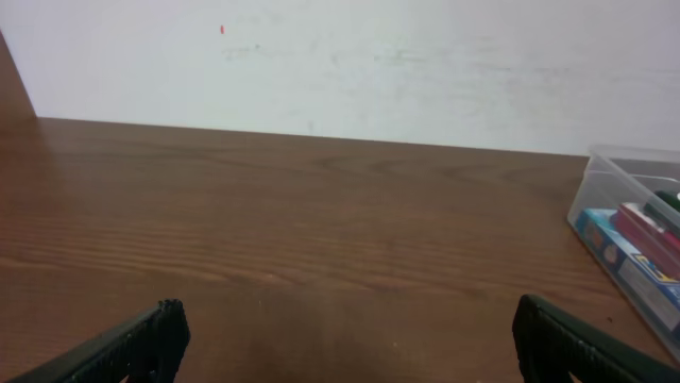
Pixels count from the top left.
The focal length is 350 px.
How much approach distance remains between the fingertips and the container @ column 624, row 221? A rough figure will do.
Roughly 232 millimetres ahead of the tips.

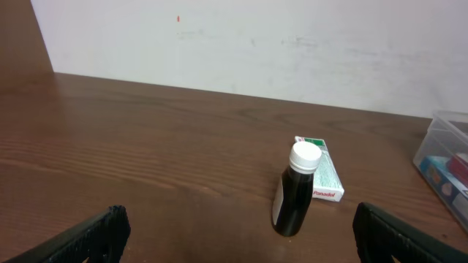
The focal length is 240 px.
How much approach distance remains between the fingertips and the box @ column 441, row 158? A rough figure will do.
Roughly 242 millimetres ahead of the tips.

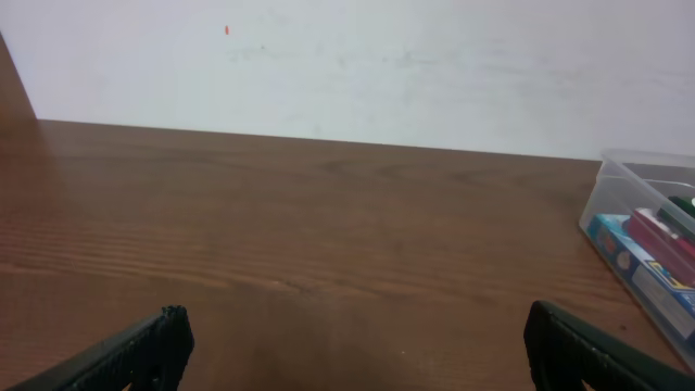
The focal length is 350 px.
How much approach distance remains between the fingertips and the container @ column 635, row 223? A rough figure will do.
Roughly 235 millimetres ahead of the tips.

